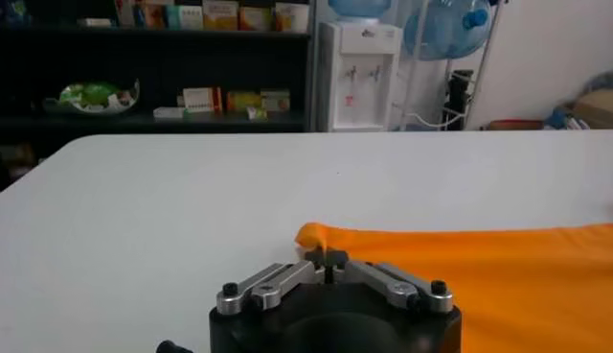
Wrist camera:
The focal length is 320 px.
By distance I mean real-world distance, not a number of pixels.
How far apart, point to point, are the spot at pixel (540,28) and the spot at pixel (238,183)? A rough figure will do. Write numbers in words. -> two hundred nine centimetres
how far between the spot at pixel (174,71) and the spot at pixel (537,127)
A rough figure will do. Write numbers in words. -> two hundred thirteen centimetres
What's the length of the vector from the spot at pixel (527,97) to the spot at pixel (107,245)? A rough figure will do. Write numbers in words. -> two hundred thirty centimetres
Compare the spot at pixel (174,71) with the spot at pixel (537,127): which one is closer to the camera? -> the spot at pixel (174,71)
